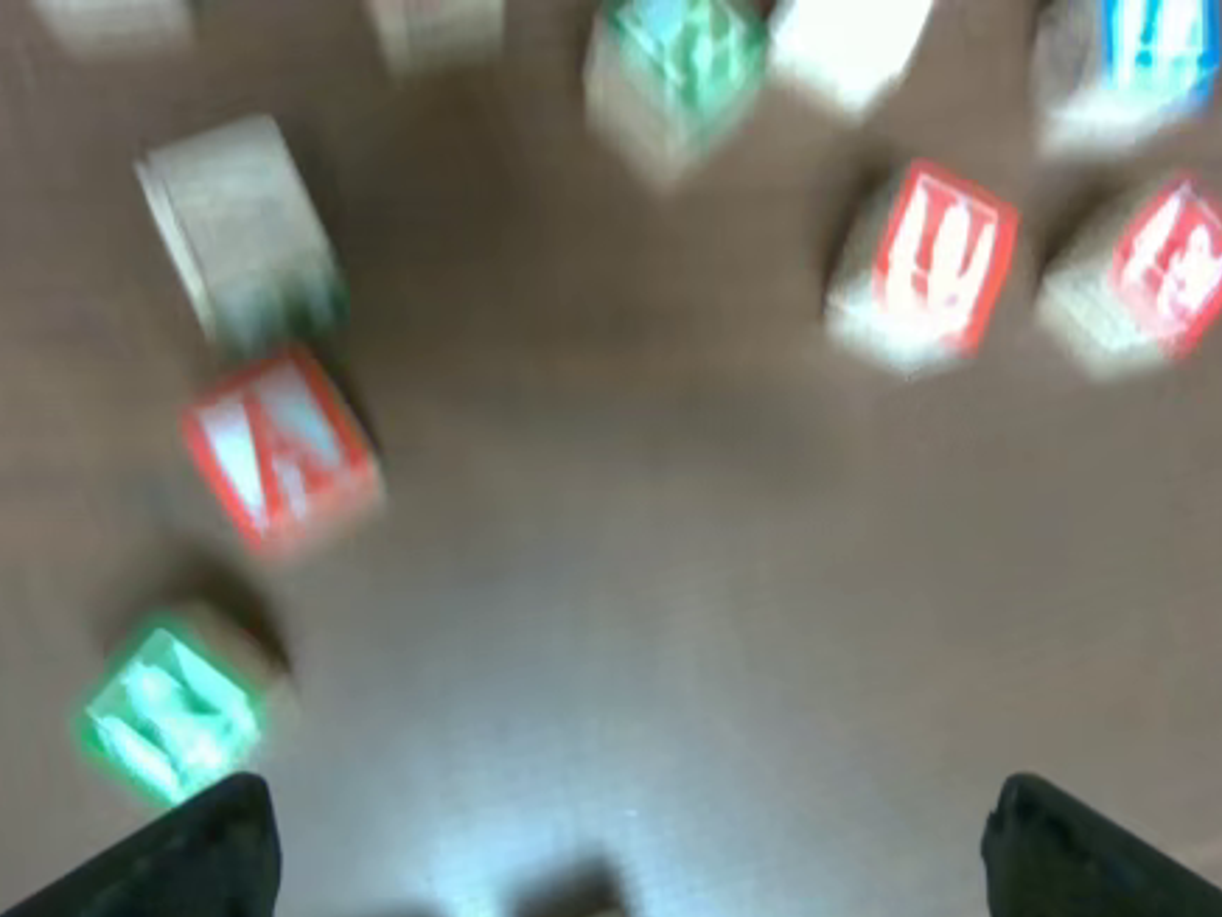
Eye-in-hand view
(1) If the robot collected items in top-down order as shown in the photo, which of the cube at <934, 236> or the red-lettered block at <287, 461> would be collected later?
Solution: the red-lettered block
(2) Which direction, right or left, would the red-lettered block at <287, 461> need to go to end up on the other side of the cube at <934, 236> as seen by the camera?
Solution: right
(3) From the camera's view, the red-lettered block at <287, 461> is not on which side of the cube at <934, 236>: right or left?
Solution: right
